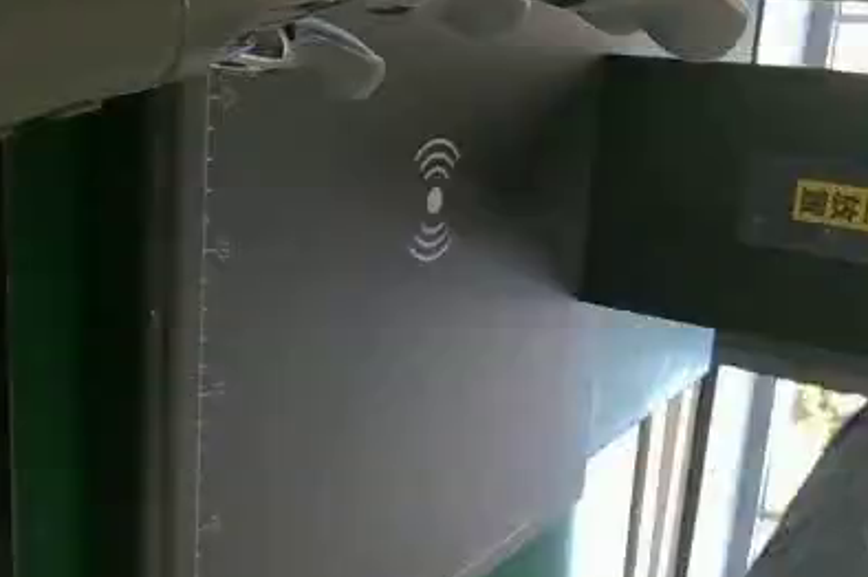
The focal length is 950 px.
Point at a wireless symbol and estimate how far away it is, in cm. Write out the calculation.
Location: (439, 157)
Endpoints: (429, 263), (438, 138)
Size in the image = sqrt((438 - 429)^2 + (263 - 138)^2) = 125 px
Actual size: about 5.6 cm
Depth = focal length * actual size / size in the image = 950 * 5.6 / 125 = 42.6 cm
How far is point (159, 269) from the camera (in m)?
0.294
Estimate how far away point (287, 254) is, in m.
0.339
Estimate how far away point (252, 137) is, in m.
0.315
